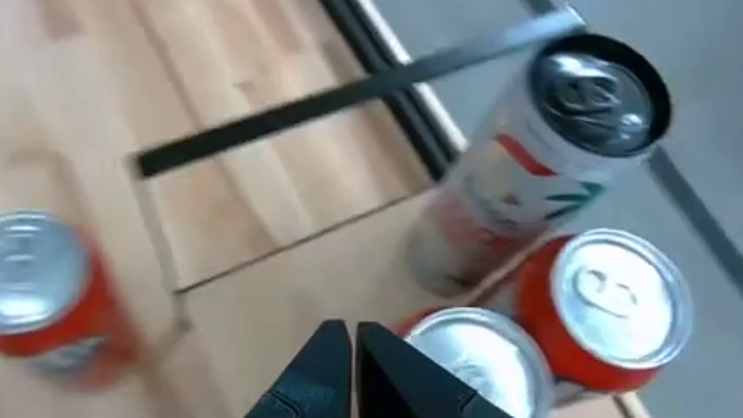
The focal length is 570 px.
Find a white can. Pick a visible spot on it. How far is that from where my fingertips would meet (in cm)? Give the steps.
Where the fingertips would meet: at (364, 351), depth ≈ 10.9 cm
White can: at (577, 129), depth ≈ 19.6 cm
Ahead = object depth - fingertip depth = 19.6 - 10.9 = 8.7 cm
Right of the fingertips ≈ 8.2 cm
Down from the fingertips ≈ -6.1 cm
Total distance = √(ahead² + right² + down²) = √(8.7² + 8.2² + (-6.1)²) = 13.4 cm
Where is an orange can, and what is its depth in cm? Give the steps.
Location: (34, 304)
Opposite edges: (17, 358), (80, 232)
Size in the image = √((80 - 17)² + (358 - 232)²) = 141 px
Physical size ≈ 5.7 cm
Depth = focal length · physical size / size in the image = 570 · 5.7 / 141 = 23.0 cm
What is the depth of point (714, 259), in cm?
143.0
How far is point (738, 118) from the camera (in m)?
1.628
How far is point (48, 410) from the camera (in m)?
0.326
